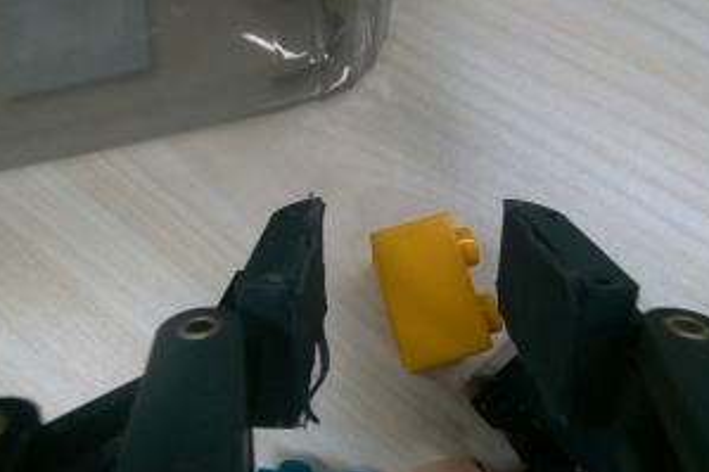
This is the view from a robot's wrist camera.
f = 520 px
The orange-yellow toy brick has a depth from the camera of 0.11 metres.
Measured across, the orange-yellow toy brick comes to 0.02 metres.
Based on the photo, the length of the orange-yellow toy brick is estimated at 0.03 metres.
